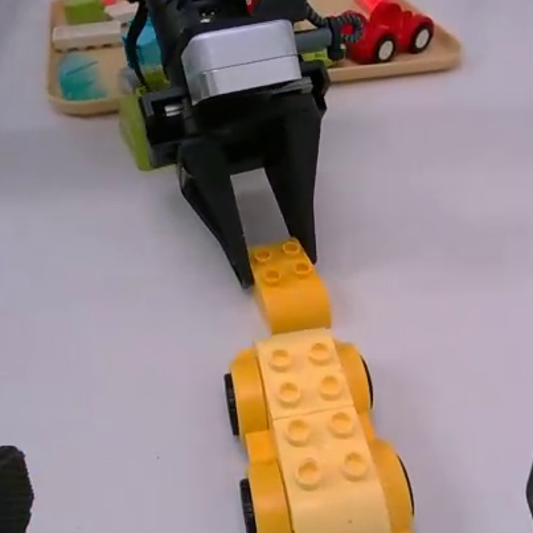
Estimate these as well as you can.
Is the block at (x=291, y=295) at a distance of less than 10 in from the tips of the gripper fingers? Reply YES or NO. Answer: YES
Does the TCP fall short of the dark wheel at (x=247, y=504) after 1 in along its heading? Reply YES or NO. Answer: YES
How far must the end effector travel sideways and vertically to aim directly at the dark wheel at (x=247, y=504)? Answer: 0.4 in to the left and 3.1 in down
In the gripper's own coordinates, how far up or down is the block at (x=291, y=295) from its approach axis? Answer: 1.8 in down
